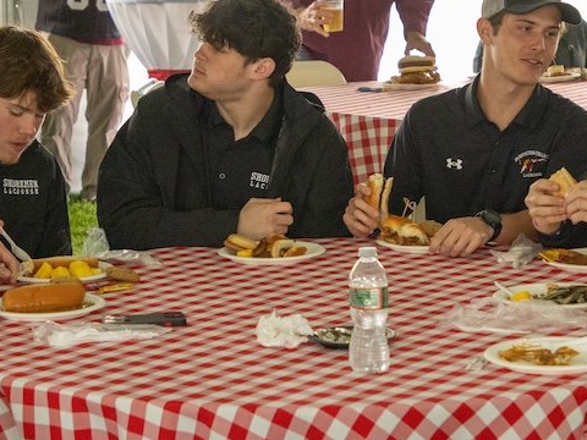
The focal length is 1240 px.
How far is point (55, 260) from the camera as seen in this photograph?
296cm

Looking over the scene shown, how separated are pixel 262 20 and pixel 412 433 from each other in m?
1.81

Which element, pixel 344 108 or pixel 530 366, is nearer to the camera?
pixel 530 366

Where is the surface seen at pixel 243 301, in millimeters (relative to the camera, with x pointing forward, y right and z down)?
(2615, -105, 172)

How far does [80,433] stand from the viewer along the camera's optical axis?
200cm

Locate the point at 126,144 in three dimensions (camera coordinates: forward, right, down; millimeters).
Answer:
(3512, -475, -214)

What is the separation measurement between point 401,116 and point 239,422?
9.74 ft

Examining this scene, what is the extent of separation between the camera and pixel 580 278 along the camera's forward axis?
2781 millimetres

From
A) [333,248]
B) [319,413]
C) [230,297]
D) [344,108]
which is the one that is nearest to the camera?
[319,413]

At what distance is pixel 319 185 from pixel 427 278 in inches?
28.5

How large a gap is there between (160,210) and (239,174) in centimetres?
30

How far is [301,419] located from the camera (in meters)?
1.88

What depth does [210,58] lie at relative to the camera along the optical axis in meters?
3.42

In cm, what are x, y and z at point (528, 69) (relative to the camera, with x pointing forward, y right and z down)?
(349, 66, -42)

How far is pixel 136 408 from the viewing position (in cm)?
193

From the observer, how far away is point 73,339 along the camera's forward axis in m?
2.28

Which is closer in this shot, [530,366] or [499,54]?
[530,366]

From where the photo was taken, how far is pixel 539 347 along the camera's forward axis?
2.16 meters

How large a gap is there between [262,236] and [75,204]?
478cm

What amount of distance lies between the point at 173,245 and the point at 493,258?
2.77 ft

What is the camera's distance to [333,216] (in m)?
3.47

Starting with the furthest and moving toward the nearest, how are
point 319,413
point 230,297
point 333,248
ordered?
point 333,248 → point 230,297 → point 319,413

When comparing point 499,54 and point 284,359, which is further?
point 499,54
